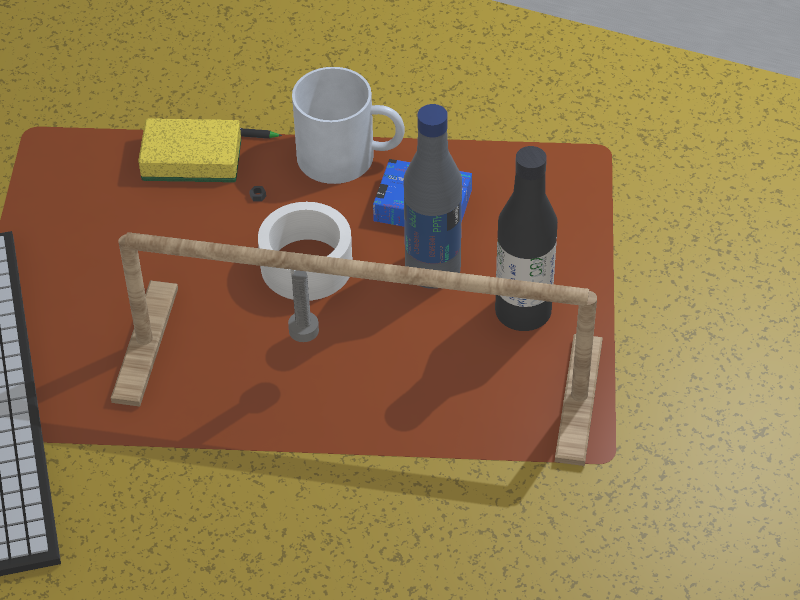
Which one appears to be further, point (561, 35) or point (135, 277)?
point (561, 35)

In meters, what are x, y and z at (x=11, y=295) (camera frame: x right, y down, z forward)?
(-0.412, -0.005, 2.116)

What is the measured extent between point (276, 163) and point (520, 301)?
0.366 m

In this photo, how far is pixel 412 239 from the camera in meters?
2.089

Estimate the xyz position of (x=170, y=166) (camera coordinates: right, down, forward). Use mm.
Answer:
(-256, -149, 2224)

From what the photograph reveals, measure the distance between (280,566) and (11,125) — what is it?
0.688 meters

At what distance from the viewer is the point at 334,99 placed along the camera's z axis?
2254 mm

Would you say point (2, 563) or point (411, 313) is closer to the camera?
point (2, 563)

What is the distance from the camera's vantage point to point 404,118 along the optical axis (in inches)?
90.67

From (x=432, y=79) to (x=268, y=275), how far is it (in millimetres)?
366

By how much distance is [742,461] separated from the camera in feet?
6.514

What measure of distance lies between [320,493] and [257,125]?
52.0 cm

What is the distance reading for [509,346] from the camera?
208.4cm

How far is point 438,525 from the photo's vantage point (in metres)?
1.942

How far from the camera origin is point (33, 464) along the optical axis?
197.4 cm

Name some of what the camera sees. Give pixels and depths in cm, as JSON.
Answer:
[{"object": "mug", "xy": [340, 139], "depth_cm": 218.5}]

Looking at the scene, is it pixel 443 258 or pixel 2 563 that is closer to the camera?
pixel 2 563

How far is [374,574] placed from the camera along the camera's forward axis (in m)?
1.907
